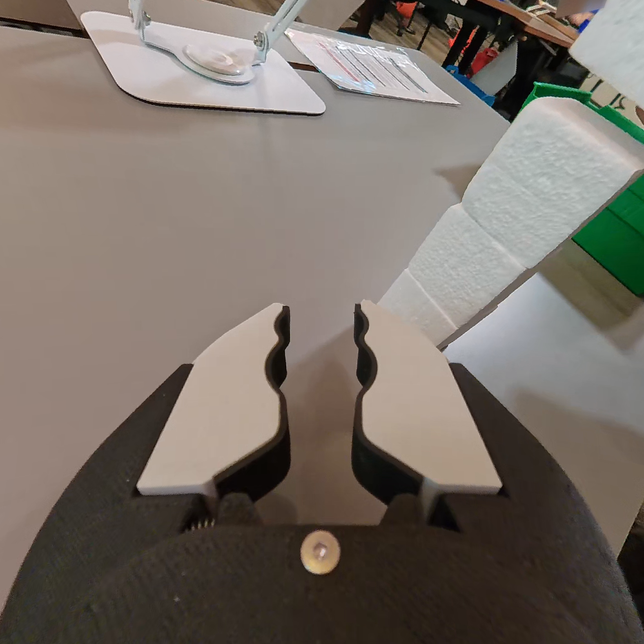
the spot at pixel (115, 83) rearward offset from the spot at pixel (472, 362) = 0.05 metres
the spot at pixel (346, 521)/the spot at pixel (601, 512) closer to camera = the spot at pixel (346, 521)
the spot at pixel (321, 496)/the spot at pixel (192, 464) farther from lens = the spot at pixel (321, 496)
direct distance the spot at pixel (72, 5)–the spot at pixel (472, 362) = 0.53 metres
